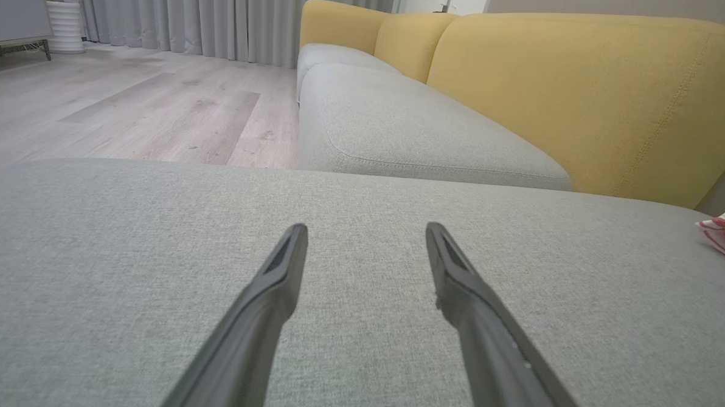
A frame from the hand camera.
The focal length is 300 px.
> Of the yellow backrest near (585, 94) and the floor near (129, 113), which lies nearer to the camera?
the yellow backrest
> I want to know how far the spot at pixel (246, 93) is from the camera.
202.1 centimetres
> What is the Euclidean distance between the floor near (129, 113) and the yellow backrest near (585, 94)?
175.8 centimetres
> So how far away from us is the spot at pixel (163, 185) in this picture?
26.2 centimetres
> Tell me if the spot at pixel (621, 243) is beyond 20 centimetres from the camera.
yes
